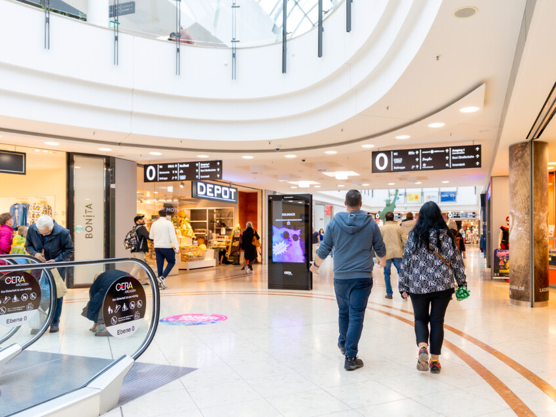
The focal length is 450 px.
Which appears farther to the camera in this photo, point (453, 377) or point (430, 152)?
point (430, 152)

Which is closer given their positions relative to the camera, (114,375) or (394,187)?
(114,375)

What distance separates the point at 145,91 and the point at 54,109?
159 centimetres

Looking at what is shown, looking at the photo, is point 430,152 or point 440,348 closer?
point 440,348

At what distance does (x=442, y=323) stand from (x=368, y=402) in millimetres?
1085

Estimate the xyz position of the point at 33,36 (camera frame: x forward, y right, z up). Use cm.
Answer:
(725, -393, 277)

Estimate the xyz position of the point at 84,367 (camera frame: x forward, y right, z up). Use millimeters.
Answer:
(3456, -1482, -1217)

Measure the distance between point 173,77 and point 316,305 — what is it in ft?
16.5

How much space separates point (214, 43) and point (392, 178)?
8.69 m

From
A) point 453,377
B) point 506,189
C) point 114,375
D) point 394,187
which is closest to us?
point 114,375

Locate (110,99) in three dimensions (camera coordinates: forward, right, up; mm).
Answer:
(8131, -3011, 1962)

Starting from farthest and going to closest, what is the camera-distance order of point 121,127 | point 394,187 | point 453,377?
point 394,187, point 121,127, point 453,377

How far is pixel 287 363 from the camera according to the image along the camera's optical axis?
4415 millimetres

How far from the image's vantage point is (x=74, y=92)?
7734 mm

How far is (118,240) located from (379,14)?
825 cm

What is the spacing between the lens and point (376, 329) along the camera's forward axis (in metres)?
5.86

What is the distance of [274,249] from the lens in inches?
389

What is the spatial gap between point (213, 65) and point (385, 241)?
15.7 feet

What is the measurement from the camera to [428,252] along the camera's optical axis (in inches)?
159

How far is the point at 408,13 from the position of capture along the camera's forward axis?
4551 millimetres

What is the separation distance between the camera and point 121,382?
137 inches

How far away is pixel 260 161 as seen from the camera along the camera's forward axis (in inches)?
476

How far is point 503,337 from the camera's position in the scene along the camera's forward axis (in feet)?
18.1
